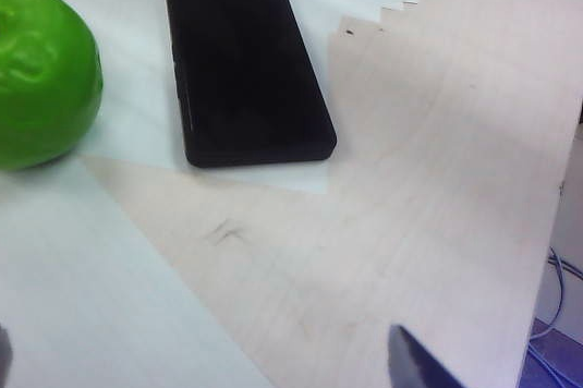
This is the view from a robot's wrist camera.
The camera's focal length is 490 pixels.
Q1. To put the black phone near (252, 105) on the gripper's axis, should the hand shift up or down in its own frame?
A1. down

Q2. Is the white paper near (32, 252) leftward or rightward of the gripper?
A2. left

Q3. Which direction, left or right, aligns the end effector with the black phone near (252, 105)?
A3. right

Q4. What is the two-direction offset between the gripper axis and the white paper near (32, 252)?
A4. 0.082 meters to the left and 0.068 meters down

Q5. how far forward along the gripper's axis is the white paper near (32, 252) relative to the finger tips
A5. approximately 0.096 meters

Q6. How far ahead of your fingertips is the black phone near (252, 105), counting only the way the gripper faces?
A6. approximately 0.176 meters

